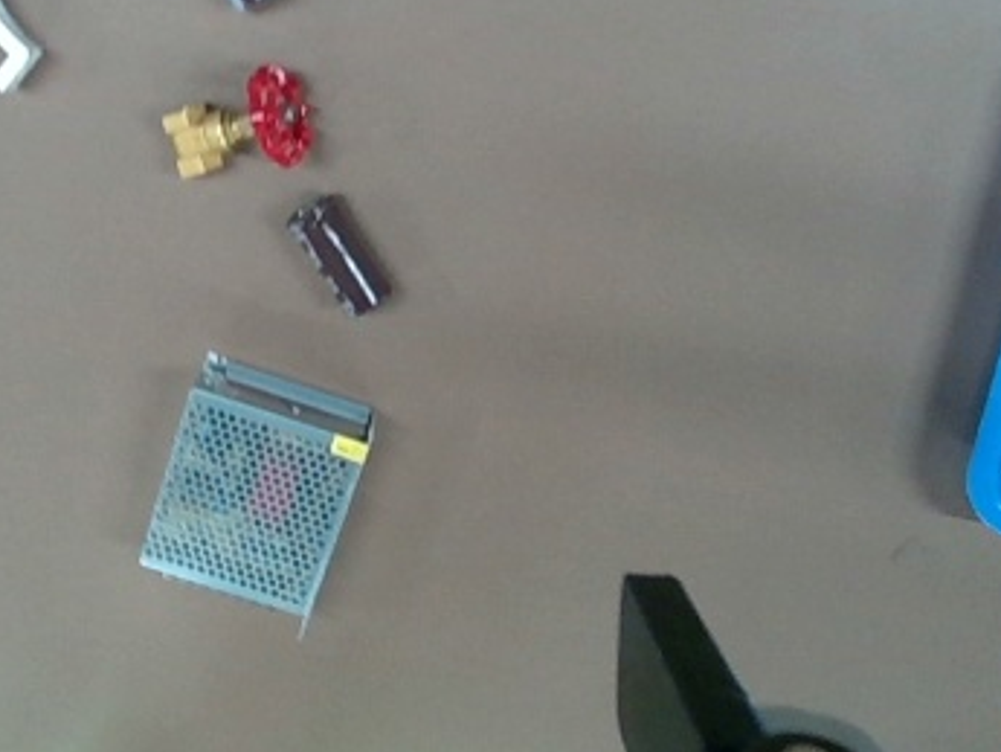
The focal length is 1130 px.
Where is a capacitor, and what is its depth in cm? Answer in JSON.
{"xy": [335, 254], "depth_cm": 58.3}
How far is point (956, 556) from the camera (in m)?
0.624
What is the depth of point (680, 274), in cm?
59.9
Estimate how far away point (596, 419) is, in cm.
62.0
